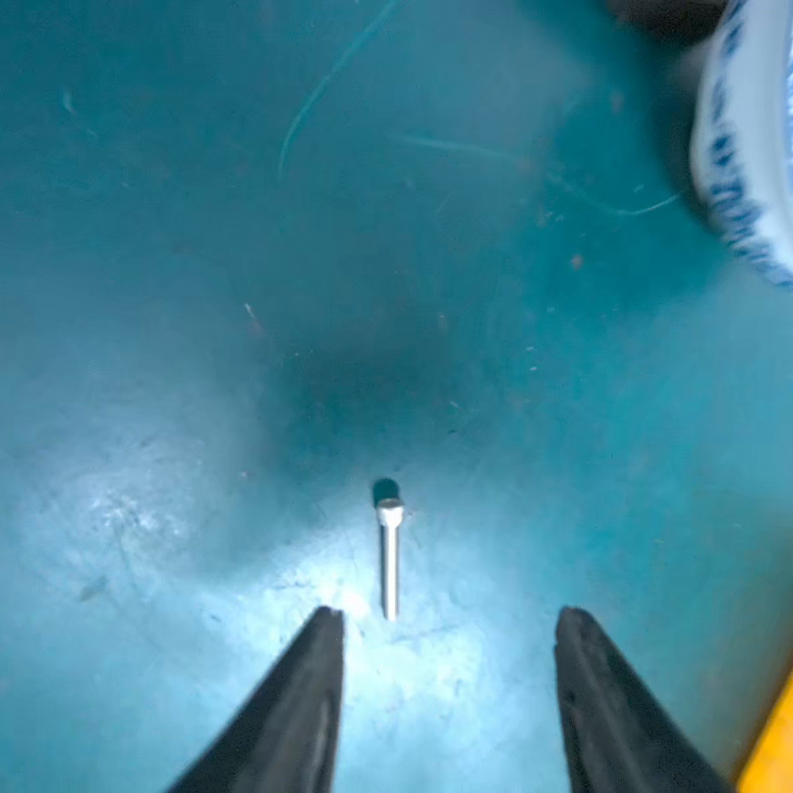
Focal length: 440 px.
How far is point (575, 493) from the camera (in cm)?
15.5
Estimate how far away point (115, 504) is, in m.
0.11
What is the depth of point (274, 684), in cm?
7.2
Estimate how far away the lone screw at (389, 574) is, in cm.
13.3
